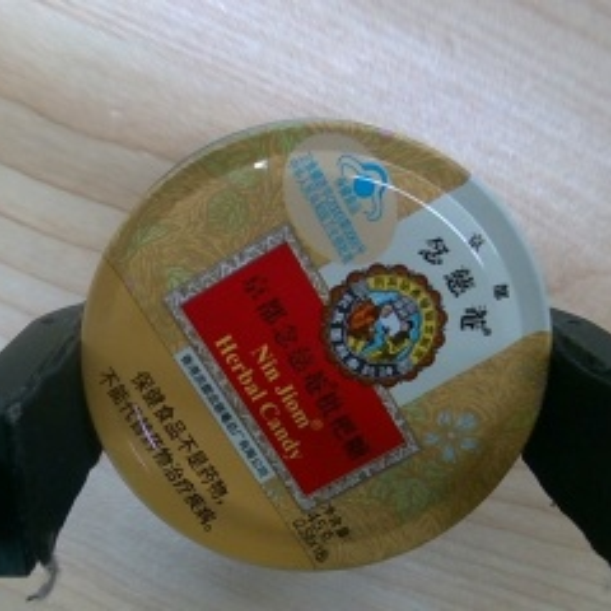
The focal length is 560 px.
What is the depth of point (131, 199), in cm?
10.8
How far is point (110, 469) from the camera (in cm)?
12.1
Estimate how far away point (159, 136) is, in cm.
10.5
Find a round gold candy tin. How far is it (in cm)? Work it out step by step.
Location: (314, 342)
Edges: (82, 346), (548, 346)
Size in the image = 548 - 82 = 466 px
True size: about 6.3 cm
Depth = focal length * true size / size in the image = 560 * 6.3 / 466 = 7.6 cm
